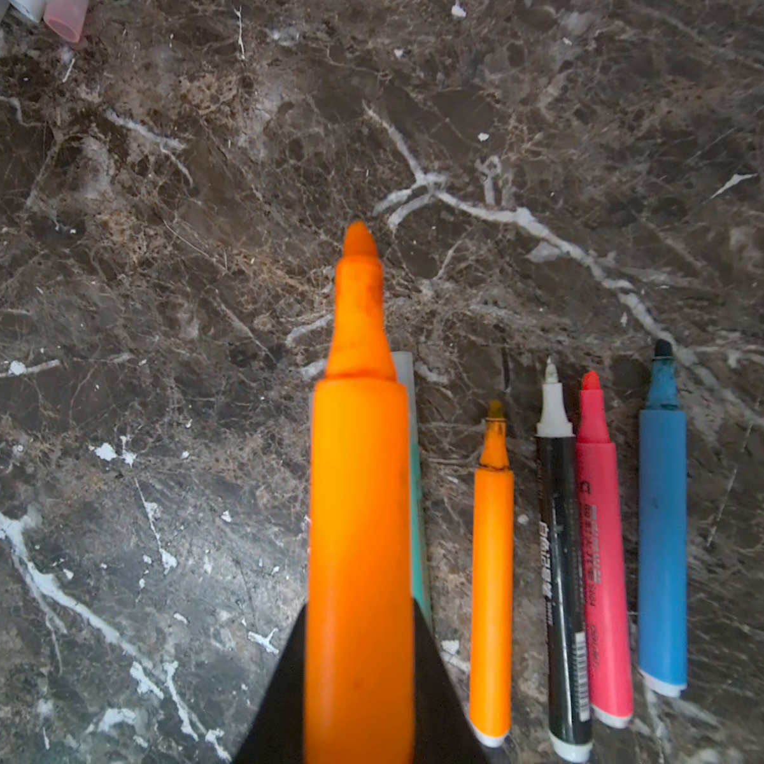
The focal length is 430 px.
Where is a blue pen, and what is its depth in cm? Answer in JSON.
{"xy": [662, 530], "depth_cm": 15.9}
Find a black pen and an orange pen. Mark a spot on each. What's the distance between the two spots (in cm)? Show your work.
Black pen: pixel (559, 563), depth ≈ 16.3 cm
Orange pen: pixel (358, 462), depth ≈ 6.3 cm
Gap in the image plane ≈ 9.4 cm
Depth gap = 16.3 − 6.3 = 10.0 cm
Straight-line distance = √(gap in the image plane² + depth gap²) = √(9.4² + 10.0²) = 13.7 cm
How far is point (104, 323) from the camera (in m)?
0.210
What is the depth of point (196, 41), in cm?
21.1
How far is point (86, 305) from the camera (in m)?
0.212
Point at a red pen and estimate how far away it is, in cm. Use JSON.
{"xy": [605, 549], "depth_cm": 16.1}
